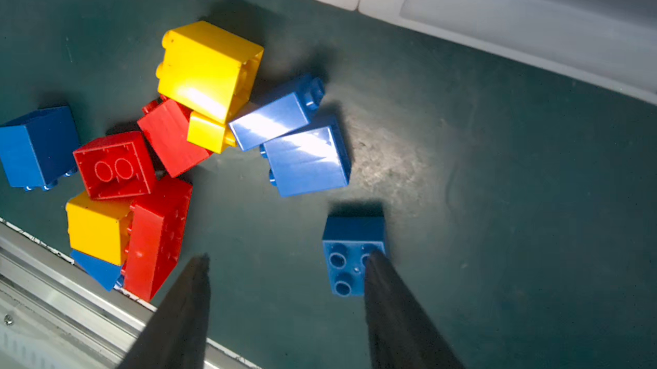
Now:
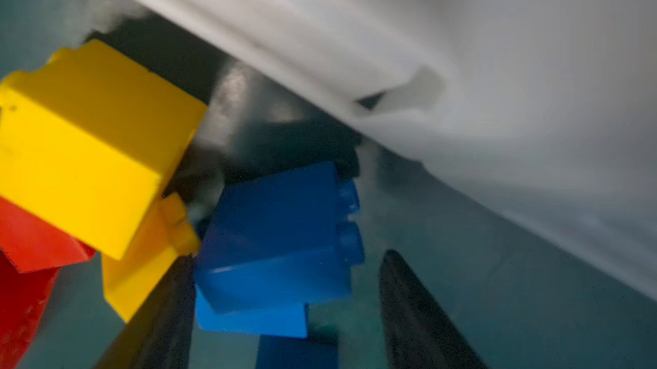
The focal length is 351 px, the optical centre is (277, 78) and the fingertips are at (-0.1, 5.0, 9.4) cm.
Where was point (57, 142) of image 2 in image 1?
[192, 55]
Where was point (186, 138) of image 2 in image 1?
[254, 57]
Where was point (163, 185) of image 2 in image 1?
[243, 77]
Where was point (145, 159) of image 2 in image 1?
[233, 57]
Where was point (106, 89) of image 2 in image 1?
[211, 34]
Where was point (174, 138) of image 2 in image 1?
[247, 53]
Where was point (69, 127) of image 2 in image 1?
[197, 44]
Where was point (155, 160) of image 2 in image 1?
[238, 58]
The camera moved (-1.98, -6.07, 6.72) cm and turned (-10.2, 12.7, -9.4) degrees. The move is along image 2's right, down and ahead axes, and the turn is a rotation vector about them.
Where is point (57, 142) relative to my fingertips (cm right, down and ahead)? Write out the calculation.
In image 1: (192, 55)
Lens distortion: small
With the camera's turn undone = (192, 55) rotated by (10.2, -12.7, 9.4) degrees = (110, -36)
Shift in y = -36 - 142 = -178 px
Pixels from centre = -36 - 78 = -114 px
Depth = (focal length * move down - pixels from centre * move ahead) / shift = (351 * (-6.07) - (-114) * 6.72) / (-178) = (-2130.57 - (-766.08)) / (-178) = -1364.49 / (-178) = 7.7 cm
Right of the camera = (x - centre x) * depth / focal length = (57 - 277) * 7.7 / 351 = -4.8 cm
Down from the camera = (y - centre y) * depth / focal length = (142 - 78) * 7.7 / 351 = 1.4 cm
From the fingertips = (right, down, depth) - fingertips = (-4.8, 1.4, 7.7) - (-0.1, 5.0, 9.4) = (-4.7, -3.6, -1.7) cm
Between the fingers? no
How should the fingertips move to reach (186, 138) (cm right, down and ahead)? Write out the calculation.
In image 1: (254, 57)
Lens distortion: small
With the camera's turn undone = (254, 57) rotated by (10.2, -12.7, 9.4) degrees = (181, -20)
Shift in y = -20 - 138 = -158 px
Pixels from centre = -20 - 78 = -98 px
Depth = (focal length * move down - pixels from centre * move ahead) / shift = (351 * (-6.07) - (-98) * 6.72) / (-158) = (-2130.57 - (-658.56)) / (-158) = -1472.01 / (-158) = 9.3 cm
Right of the camera = (x - centre x) * depth / focal length = (186 - 277) * 9.3 / 351 = -2.4 cm
Down from the camera = (y - centre y) * depth / focal length = (138 - 78) * 9.3 / 351 = 1.6 cm
From the fingertips = (right, down, depth) - fingertips = (-2.4, 1.6, 9.3) - (-0.1, 5.0, 9.4) = (-2.3, -3.4, -0.1) cm
Between the fingers? no
